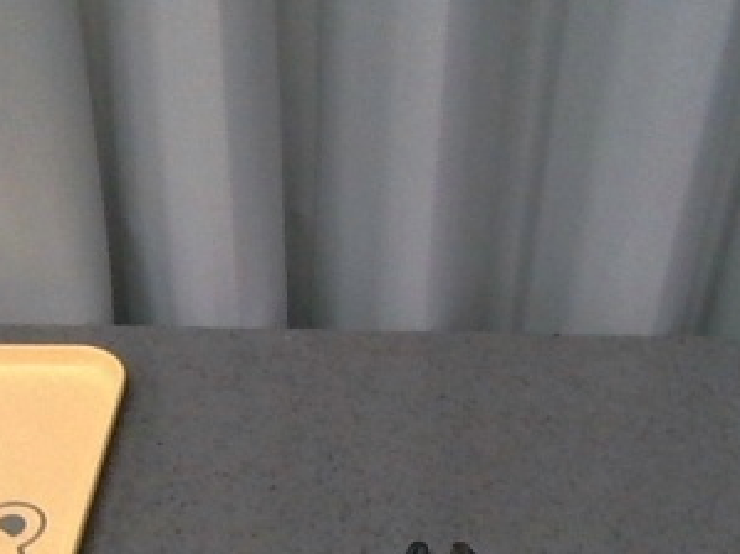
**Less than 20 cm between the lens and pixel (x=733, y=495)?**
No

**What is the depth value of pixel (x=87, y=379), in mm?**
~555 mm

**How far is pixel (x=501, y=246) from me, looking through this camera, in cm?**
~64.3 cm

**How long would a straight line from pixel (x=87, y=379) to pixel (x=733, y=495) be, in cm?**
~35.2 cm

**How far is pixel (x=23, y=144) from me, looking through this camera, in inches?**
~21.7 in

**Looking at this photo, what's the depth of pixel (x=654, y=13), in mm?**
~545 mm

